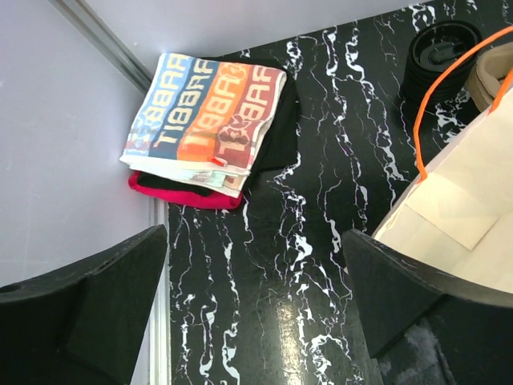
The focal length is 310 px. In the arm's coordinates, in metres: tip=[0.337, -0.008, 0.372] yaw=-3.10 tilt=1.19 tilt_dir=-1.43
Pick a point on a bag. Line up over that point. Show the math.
Bag: at (450, 222)
Going straight down, the gripper lands at: (310, 278)
Gap right in the image: about 0.205 m
Gap up in the image: about 0.077 m
Image right, in the arm's axes = (cos(yaw), sin(yaw)) = (cos(-3.10), sin(-3.10)) = (-0.999, -0.042)
Image up, in the arm's axes = (-sin(yaw), cos(yaw)) = (0.042, -0.999)
Move = gap right * image right + gap up * image up = 0.205 * (-0.999, -0.042) + 0.077 * (0.042, -0.999) = (-0.202, -0.086) m
Goal = tip + move = (0.337, -0.008) + (-0.202, -0.086) = (0.135, -0.094) m
Distance to move = sqrt((-0.202)^2 + (-0.086)^2) = 0.220 m
Lined up before the move (within 0.02 m)? 0.220 >= 0.02, so no
